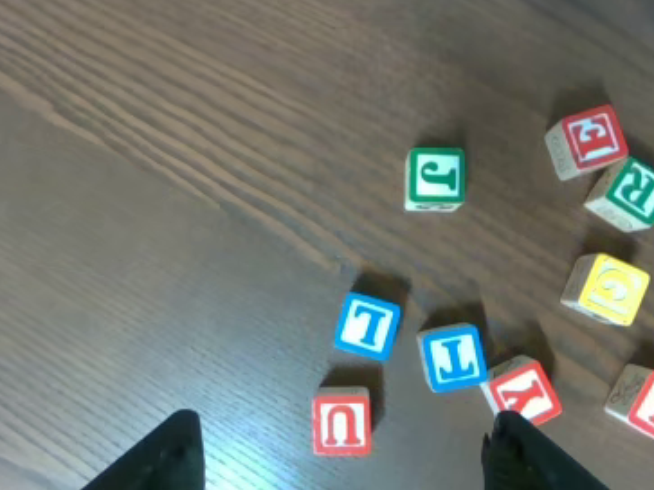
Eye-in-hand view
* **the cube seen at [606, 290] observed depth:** 0.308 metres
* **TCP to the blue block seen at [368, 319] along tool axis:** 0.190 metres
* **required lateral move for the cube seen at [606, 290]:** right
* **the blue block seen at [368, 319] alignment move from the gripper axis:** right 0.016 metres and down 0.103 metres
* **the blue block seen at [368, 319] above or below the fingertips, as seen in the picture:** above
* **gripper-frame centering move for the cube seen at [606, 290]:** right 0.142 metres and down 0.088 metres
